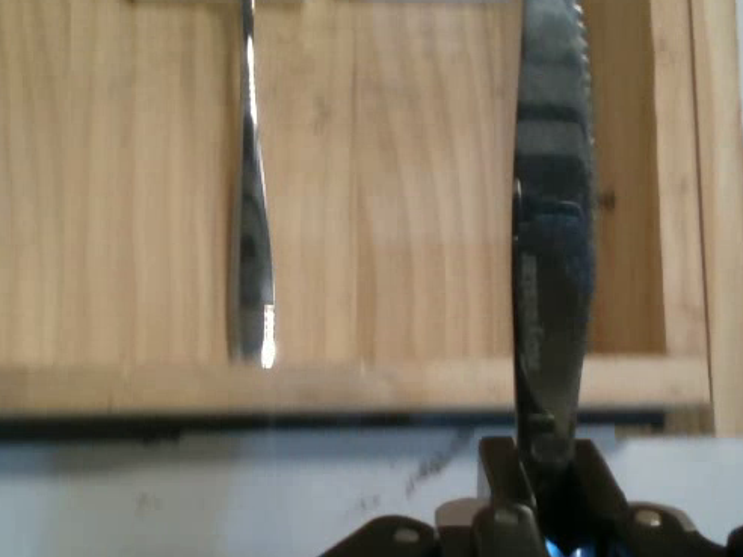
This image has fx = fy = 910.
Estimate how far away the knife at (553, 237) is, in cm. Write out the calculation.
Physical size ~ 1.5 cm
Edges: (512, 237), (592, 237)
Apparent size = 592 - 512 = 80 px
Depth = focal length * physical size / apparent size = 910 * 1.5 / 80 = 17.1 cm
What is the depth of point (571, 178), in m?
0.17
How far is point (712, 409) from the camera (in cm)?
31.1
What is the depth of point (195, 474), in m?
0.40
